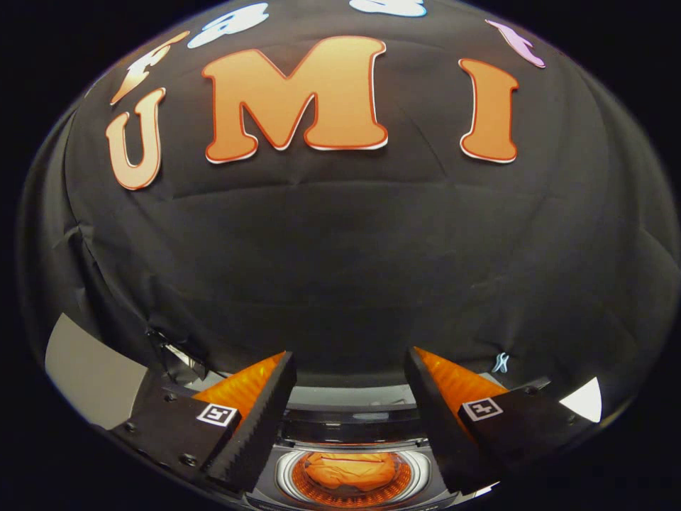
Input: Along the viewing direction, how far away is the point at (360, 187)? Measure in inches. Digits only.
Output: 17.2
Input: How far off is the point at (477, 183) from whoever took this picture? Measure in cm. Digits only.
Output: 42.4
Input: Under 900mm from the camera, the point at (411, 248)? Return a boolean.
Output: true
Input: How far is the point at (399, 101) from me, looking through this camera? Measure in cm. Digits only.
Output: 33.1
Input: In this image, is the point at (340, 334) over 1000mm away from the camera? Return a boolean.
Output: false
